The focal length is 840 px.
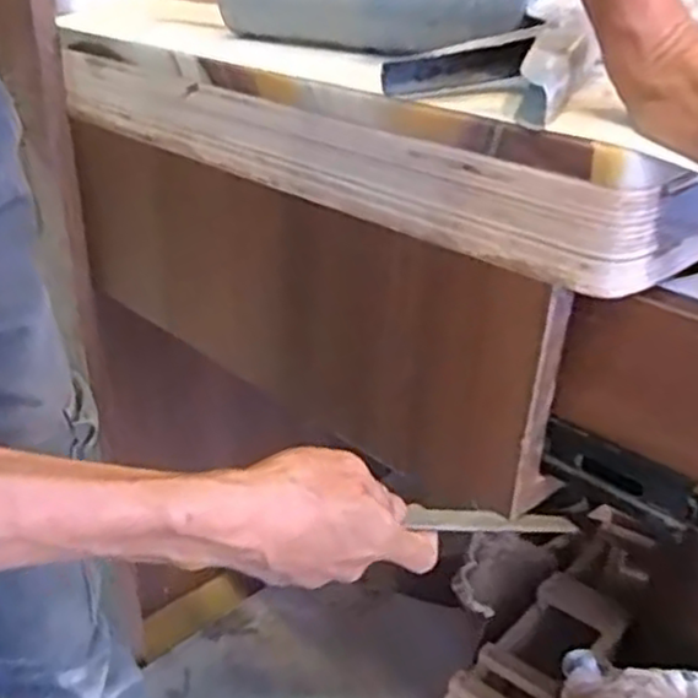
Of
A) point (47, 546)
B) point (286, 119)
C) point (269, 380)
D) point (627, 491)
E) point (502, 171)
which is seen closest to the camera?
point (47, 546)

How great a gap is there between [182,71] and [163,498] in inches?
13.99

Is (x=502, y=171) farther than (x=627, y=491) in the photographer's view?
No

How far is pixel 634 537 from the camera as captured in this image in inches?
45.11

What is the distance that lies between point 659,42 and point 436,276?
160 millimetres

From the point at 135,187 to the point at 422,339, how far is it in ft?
1.001

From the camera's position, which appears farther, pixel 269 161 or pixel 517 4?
pixel 269 161

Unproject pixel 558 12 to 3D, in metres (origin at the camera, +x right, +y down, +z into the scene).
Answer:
(0.109, -0.179, 0.481)

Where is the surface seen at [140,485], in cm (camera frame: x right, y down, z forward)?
(-8.8, 5.7, 34.3)

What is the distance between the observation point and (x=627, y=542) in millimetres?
1167

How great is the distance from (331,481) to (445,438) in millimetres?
127

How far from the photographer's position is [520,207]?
1.409ft

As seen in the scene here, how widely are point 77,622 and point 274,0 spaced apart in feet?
1.462

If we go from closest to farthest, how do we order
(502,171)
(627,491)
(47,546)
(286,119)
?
1. (47,546)
2. (502,171)
3. (627,491)
4. (286,119)

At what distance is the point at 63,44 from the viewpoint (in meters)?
0.692

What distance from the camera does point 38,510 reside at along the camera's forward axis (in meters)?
0.317

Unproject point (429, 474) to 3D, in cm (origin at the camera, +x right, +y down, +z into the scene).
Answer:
(4.8, 7.9, 53.0)

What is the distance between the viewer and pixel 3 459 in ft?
1.067

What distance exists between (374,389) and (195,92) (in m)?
0.238

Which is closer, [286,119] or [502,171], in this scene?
[502,171]

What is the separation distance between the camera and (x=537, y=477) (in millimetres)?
500

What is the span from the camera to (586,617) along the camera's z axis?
1044 millimetres

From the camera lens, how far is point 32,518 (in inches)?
12.42
